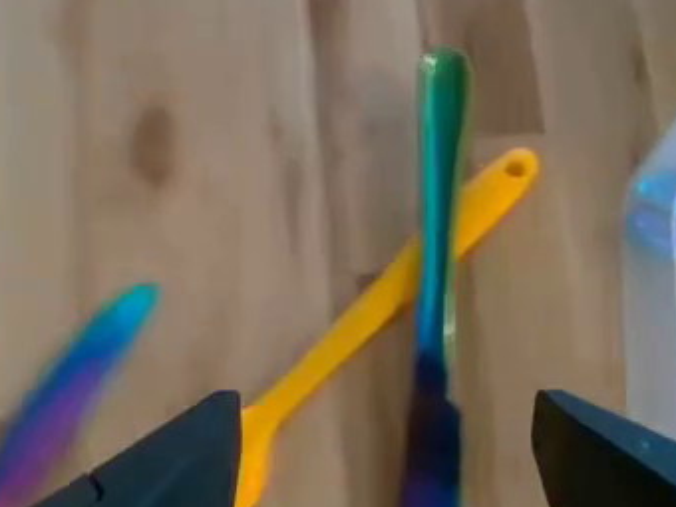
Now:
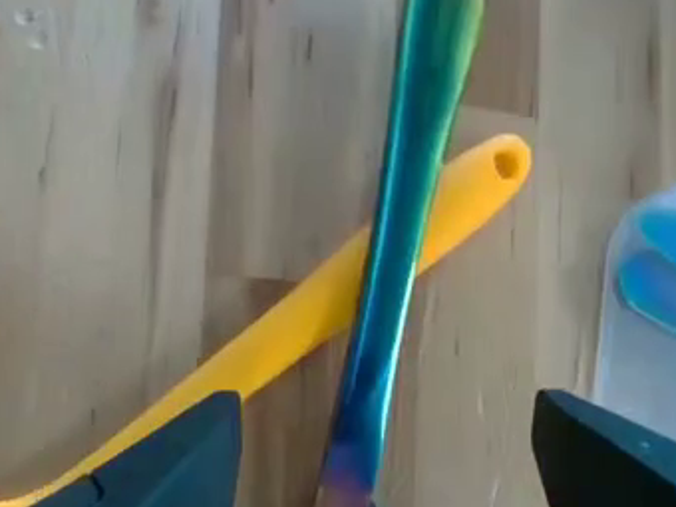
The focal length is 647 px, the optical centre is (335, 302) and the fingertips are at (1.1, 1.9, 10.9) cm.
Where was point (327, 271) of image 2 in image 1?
[397, 264]
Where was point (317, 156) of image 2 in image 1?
[387, 193]
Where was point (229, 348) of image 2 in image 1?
[346, 314]
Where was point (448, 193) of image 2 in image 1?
[473, 199]
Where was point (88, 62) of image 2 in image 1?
[248, 171]
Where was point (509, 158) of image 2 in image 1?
[518, 164]
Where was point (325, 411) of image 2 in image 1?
[411, 347]
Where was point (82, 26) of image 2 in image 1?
[243, 153]
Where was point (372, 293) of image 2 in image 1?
[429, 274]
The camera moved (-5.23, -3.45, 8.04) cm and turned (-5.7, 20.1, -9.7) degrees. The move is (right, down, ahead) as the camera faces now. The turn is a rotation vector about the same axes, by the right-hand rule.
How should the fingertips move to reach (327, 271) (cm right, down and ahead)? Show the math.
Same point in image 1: (397, 264)
Lens distortion: small
Without the rotation = (397, 264) rotated by (5.7, -20.1, 9.7) degrees = (178, 188)
Shift in x = 178 − 327 = -149 px
Pixels from centre = 178 − 335 = -157 px
Depth = (focal length × move right − pixels from centre × move ahead) / shift = (647 × (-5.23) − (-157) × 8.04) / (-149) = (-3383.81 − (-1262.28)) / (-149) = -2121.53 / (-149) = 14.2 cm
Right of the camera = (x − centre x) × depth / focal length = (327 − 335) × 14.2 / 647 = -0.2 cm
Down from the camera = (y − centre y) × depth / focal length = (271 − 302) × 14.2 / 647 = -0.7 cm
From the fingertips = (right, down, depth) − fingertips = (-0.2, -0.7, 14.2) − (1.1, 1.9, 10.9) = (-1.3, -2.6, 3.3) cm
Between the fingers? no
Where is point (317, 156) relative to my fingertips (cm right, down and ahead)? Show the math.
Same point in image 1: (387, 193)
Lens distortion: small
Without the rotation = (387, 193) rotated by (5.7, -20.1, 9.7) degrees = (180, 112)
Shift in x = 180 − 317 = -137 px
Pixels from centre = 180 − 335 = -155 px
Depth = (focal length × move right − pixels from centre × move ahead) / shift = (647 × (-5.23) − (-155) × 8.04) / (-137) = (-3383.81 − (-1246.2)) / (-137) = -2137.61 / (-137) = 15.6 cm
Right of the camera = (x − centre x) × depth / focal length = (317 − 335) × 15.6 / 647 = -0.4 cm
Down from the camera = (y − centre y) × depth / focal length = (156 − 302) × 15.6 / 647 = -3.5 cm
From the fingertips = (right, down, depth) − fingertips = (-0.4, -3.5, 15.6) − (1.1, 1.9, 10.9) = (-1.5, -5.4, 4.7) cm
Between the fingers? no
